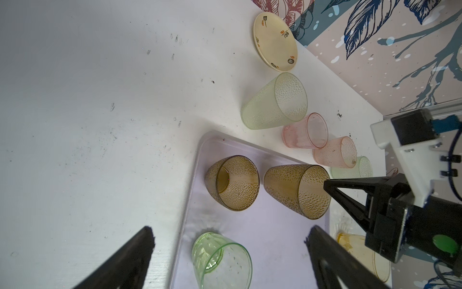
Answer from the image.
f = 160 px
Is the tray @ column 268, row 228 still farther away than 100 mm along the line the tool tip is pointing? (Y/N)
Y
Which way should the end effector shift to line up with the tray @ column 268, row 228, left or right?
right
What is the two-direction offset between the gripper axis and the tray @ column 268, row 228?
82 mm to the right / 220 mm down
